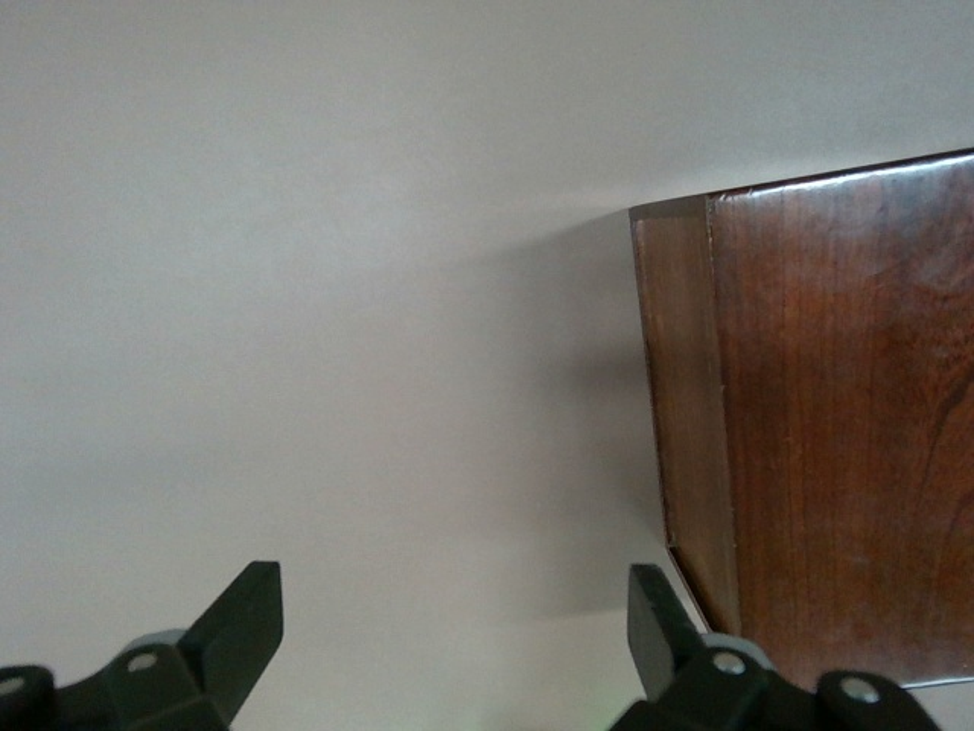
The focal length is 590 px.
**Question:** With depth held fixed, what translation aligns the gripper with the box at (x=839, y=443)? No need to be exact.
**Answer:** Move the gripper 222 mm to the right and 2 mm up.

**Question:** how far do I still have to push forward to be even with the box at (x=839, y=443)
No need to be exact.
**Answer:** About 194 mm.

